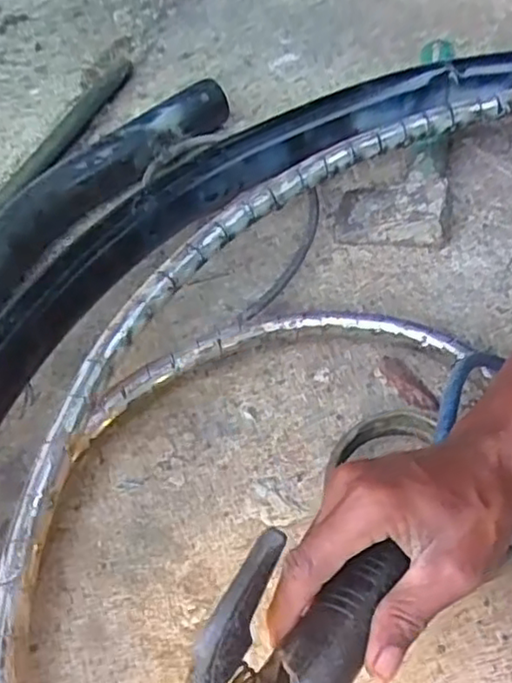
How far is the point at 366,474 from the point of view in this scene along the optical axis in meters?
0.306

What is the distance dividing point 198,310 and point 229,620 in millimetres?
334

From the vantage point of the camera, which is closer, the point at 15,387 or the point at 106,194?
the point at 15,387

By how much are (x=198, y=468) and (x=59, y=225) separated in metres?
0.270

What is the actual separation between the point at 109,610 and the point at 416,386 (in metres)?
0.272

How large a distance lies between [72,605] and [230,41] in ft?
2.121

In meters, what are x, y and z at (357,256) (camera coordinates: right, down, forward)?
(0.088, -0.069, 0.611)

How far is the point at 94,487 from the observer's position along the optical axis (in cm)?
47.0

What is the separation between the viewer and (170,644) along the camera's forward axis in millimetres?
399

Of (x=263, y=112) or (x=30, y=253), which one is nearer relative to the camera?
(x=30, y=253)

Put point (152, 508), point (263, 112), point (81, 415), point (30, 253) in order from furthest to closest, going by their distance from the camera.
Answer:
point (263, 112) → point (30, 253) → point (152, 508) → point (81, 415)

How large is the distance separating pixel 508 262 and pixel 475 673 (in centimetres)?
34.9

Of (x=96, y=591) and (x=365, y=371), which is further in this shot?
(x=365, y=371)

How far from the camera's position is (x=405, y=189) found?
61.4 cm

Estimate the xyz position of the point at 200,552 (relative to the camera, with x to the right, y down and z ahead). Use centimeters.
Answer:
(-3.8, 14.3, 43.8)

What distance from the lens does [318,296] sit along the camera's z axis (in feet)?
1.894

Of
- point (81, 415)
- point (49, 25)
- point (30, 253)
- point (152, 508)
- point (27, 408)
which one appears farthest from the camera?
point (49, 25)

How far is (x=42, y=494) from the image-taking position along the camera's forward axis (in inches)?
14.55

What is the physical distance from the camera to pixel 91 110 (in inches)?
28.83

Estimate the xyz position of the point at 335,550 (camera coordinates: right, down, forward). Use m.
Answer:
(0.035, 0.093, 0.288)

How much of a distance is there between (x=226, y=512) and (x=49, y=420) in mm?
158

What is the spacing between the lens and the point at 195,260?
0.500m
